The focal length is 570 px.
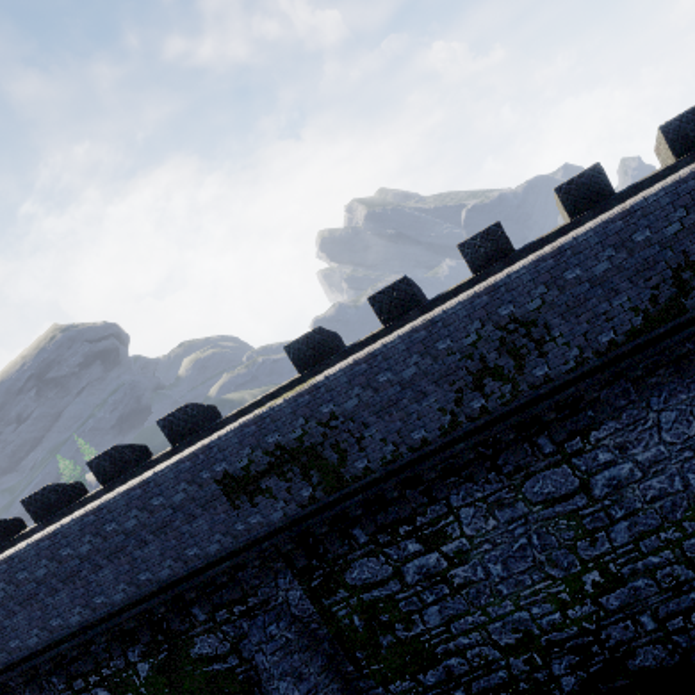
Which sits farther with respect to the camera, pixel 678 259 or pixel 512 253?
pixel 512 253

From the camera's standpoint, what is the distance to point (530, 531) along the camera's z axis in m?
12.9

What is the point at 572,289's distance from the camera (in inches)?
435

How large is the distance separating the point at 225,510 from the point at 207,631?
392 cm

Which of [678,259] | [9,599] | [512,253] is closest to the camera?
[678,259]

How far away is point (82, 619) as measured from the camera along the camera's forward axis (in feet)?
51.7

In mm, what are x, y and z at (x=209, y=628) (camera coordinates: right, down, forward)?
(-3457, 7303, 15541)

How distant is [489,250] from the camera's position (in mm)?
15393

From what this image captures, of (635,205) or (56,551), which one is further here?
(56,551)

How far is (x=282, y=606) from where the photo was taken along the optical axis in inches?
586

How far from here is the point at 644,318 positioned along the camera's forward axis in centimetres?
1082

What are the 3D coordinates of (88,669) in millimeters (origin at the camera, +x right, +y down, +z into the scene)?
(-6790, 8632, 16488)

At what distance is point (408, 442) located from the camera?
12606 millimetres

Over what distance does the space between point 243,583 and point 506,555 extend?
6.71 metres

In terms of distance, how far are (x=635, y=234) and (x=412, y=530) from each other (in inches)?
327

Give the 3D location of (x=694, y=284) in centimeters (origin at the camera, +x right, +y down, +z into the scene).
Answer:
(688, -125, 1045)

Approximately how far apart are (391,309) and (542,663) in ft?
32.6

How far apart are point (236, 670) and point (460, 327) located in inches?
435

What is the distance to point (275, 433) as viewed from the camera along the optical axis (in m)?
13.3

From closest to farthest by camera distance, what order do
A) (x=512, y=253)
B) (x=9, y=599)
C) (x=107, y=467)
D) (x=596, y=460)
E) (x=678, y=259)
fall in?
(x=678, y=259), (x=596, y=460), (x=512, y=253), (x=9, y=599), (x=107, y=467)

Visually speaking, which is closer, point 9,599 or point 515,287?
point 515,287

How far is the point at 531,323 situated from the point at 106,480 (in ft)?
49.9

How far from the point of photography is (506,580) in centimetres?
1325
